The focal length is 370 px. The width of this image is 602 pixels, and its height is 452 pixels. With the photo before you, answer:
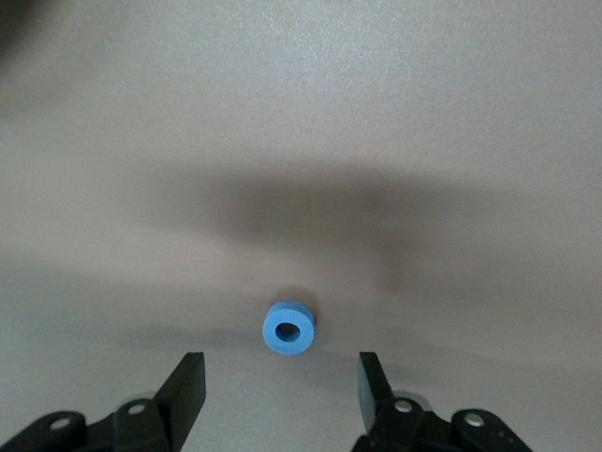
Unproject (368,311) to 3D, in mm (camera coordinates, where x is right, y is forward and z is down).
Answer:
(30, 172, 38)

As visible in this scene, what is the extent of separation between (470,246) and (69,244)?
18.4 cm

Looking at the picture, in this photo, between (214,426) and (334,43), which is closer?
(334,43)

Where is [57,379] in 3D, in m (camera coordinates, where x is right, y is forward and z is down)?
(-0.133, 0.195, 0.080)

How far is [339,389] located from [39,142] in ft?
0.593

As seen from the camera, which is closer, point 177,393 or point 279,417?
point 177,393

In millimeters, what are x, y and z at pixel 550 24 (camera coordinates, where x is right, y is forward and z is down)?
(90, 132, -75)

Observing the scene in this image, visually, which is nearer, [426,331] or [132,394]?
[426,331]

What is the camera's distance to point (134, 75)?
0.145 meters

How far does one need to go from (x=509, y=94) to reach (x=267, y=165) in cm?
9.9

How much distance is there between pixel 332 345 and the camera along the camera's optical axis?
7.04 inches

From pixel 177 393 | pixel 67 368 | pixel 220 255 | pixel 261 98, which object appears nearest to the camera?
pixel 177 393

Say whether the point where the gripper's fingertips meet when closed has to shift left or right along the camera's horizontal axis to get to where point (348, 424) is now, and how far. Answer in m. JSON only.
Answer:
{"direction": "right", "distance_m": 0.034}

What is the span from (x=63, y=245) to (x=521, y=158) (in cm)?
20.6

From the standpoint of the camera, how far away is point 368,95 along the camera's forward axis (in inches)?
5.62

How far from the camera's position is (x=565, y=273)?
6.34 inches

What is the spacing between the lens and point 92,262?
6.76 inches

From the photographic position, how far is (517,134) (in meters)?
0.144

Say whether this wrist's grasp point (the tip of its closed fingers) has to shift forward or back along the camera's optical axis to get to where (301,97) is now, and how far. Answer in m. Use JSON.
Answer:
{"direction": "back", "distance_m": 0.020}

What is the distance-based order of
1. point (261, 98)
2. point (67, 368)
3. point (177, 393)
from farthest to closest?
point (67, 368), point (261, 98), point (177, 393)

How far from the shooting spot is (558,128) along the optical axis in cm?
14.3

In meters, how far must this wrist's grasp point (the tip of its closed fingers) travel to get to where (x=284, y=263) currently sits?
0.047

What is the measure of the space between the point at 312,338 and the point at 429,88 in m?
0.119

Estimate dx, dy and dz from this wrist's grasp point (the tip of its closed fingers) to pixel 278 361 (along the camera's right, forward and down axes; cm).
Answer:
(-0.2, 1.9, 0.4)

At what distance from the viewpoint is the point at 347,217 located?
0.520 feet

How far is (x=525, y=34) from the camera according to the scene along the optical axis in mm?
133

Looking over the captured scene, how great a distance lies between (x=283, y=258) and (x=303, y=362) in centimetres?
5.7
